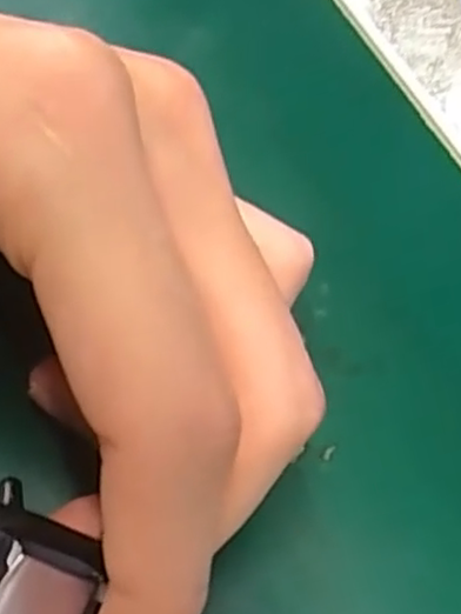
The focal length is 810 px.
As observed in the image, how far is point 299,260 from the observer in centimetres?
16.3

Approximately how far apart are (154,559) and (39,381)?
0.164ft

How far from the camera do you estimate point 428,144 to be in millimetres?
215

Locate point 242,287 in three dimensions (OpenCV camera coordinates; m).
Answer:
(0.002, -0.003, 0.125)

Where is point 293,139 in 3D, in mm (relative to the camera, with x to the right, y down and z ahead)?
(16, -43, 207)

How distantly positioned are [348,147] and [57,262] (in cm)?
12.3

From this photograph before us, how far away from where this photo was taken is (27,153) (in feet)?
0.330

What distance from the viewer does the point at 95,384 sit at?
10.2 centimetres

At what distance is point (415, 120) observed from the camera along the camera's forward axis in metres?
0.218

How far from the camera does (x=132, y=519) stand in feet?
0.346

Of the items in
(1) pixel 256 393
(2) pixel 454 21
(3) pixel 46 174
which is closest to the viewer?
(3) pixel 46 174

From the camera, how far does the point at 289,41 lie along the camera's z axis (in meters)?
0.226

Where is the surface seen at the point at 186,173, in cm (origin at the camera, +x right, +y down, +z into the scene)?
(-0.7, -2.0, 12.3)

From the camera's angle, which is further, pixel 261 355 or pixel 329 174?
pixel 329 174

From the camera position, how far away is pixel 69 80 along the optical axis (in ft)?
0.336

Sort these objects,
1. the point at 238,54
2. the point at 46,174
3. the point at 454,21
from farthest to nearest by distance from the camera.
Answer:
1. the point at 454,21
2. the point at 238,54
3. the point at 46,174

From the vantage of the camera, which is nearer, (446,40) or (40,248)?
(40,248)

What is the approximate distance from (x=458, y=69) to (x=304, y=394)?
5.74 inches

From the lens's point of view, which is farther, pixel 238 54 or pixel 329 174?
pixel 238 54

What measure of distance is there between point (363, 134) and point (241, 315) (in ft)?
0.345

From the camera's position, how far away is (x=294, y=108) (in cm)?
21.2
